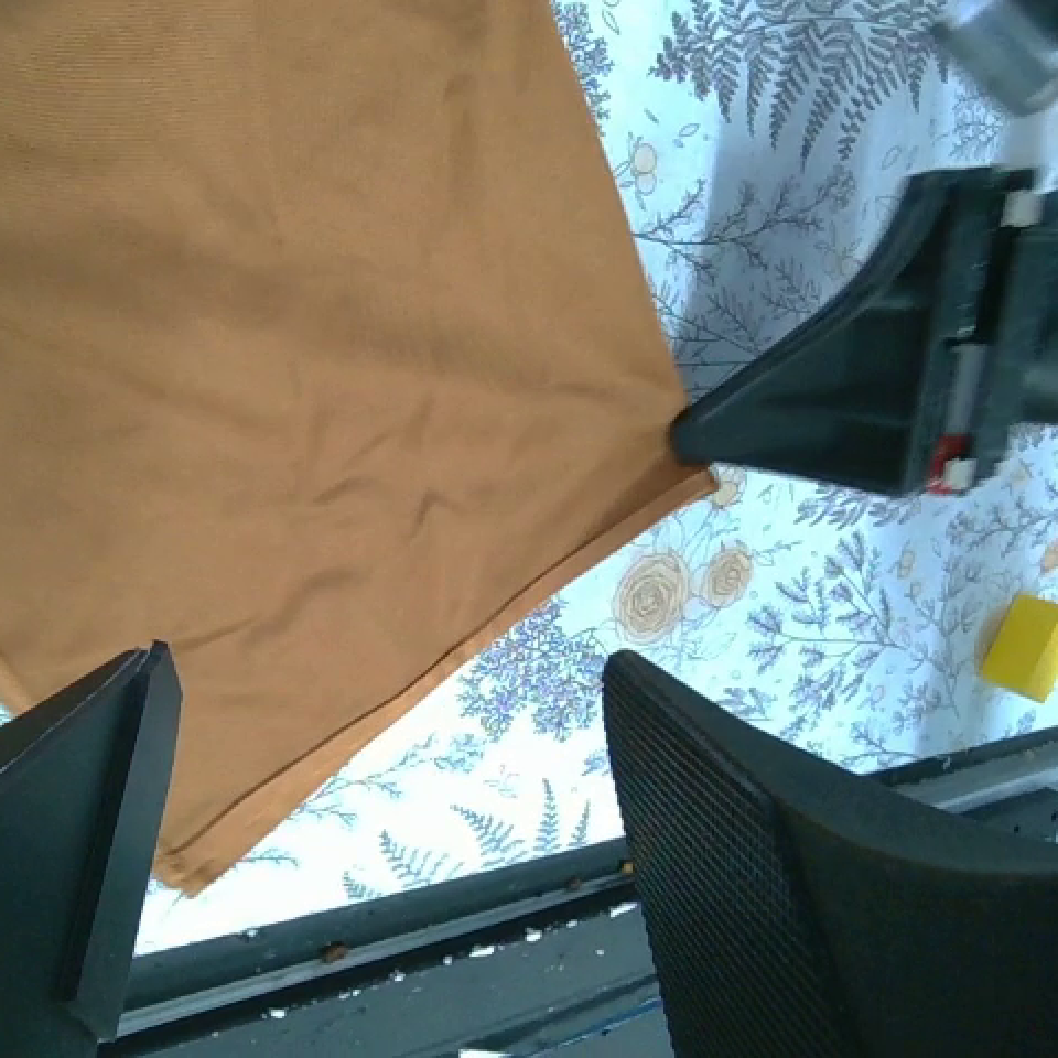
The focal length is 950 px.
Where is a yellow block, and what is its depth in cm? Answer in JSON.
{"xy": [1037, 633], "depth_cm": 49.7}
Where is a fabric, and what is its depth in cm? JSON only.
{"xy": [142, 236], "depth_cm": 25.4}
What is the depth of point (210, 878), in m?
0.311
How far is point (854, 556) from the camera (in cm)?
43.4
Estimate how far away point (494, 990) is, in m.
0.395
